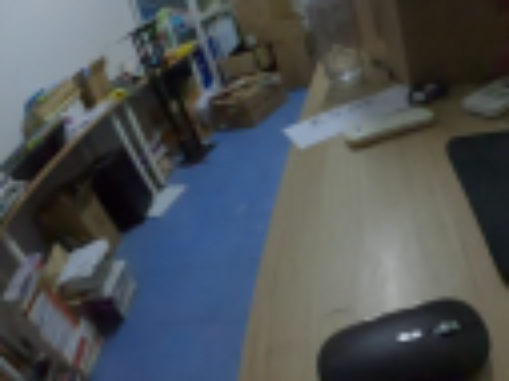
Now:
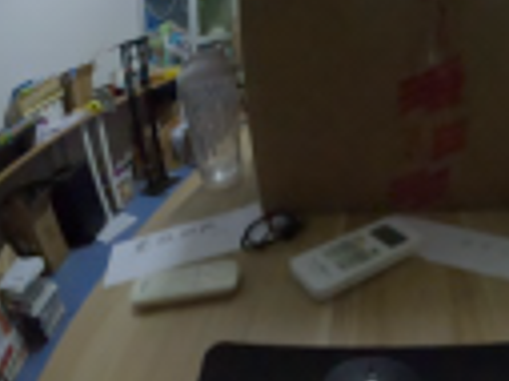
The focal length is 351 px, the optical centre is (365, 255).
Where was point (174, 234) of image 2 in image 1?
[341, 111]
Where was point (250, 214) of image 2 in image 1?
[400, 89]
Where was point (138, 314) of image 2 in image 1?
[359, 150]
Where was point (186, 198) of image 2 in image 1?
[324, 95]
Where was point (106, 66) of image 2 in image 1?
[114, 59]
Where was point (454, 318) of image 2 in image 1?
out of view
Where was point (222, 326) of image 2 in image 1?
[439, 137]
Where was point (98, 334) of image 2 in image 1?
[328, 168]
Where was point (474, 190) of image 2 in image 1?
out of view
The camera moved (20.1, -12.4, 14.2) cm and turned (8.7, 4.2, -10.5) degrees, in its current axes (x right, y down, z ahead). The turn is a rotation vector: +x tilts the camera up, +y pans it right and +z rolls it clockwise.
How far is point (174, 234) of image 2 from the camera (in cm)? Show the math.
Match in image 1: (341, 111)
Lens distortion: too large to triangulate
Estimated depth ≈ 39.4 cm
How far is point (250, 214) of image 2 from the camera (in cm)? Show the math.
Match in image 1: (400, 89)
Lens distortion: too large to triangulate
Estimated depth ≈ 42.9 cm
